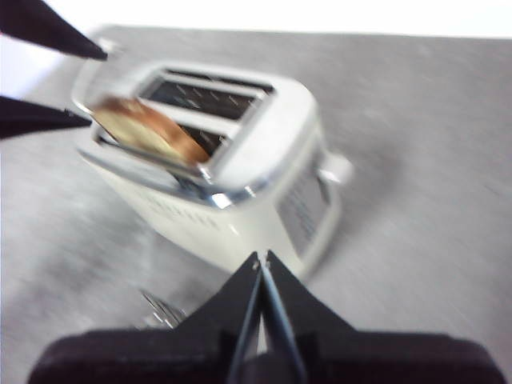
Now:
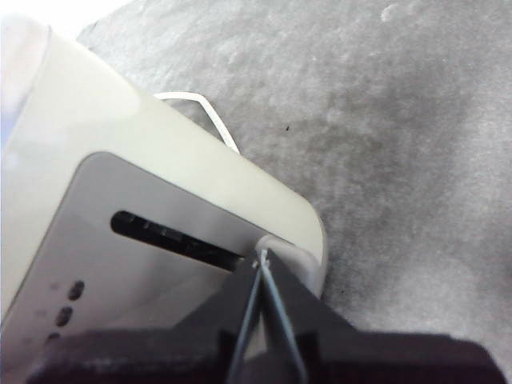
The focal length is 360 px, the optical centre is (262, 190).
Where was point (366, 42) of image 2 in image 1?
[368, 134]
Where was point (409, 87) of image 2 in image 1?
[387, 160]
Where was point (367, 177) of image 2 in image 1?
[363, 192]
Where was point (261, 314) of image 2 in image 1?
on the gripper
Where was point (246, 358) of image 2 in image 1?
on the gripper
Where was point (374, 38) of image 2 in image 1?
[373, 134]
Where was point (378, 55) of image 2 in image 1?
[373, 142]
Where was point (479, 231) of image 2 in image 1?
[409, 220]
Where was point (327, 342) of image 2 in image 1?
on the gripper
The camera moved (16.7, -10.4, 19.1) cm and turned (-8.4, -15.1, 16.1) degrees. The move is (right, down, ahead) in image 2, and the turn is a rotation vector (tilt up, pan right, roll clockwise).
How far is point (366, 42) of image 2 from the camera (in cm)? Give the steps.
Same point in image 1: (368, 134)
Lens distortion: small
With the camera's turn undone = (368, 134) rotated by (8.4, 15.1, -16.1) degrees = (457, 21)
Disparity in x = 457 − 366 = 91 px
Pixels from centre = 457 − 262 = 195 px
Depth = (focal length × move right − pixels from centre × move ahead) ÷ disparity = (360 × 16.7 − 195 × 19.1) ÷ 91 = (6012 − 3724.5) ÷ 91 = 2287.5 ÷ 91 = 25.1 cm
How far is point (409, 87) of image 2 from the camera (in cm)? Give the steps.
Same point in image 1: (387, 160)
Lens distortion: small
With the camera's turn undone = (387, 160) rotated by (8.4, 15.1, -16.1) degrees = (488, 43)
Disparity in x = 488 − 409 = 79 px
Pixels from centre = 488 − 262 = 226 px
Depth = (focal length × move right − pixels from centre × move ahead) ÷ disparity = (360 × 16.7 − 226 × 19.1) ÷ 79 = (6012 − 4316.6) ÷ 79 = 1695.4 ÷ 79 = 21.5 cm
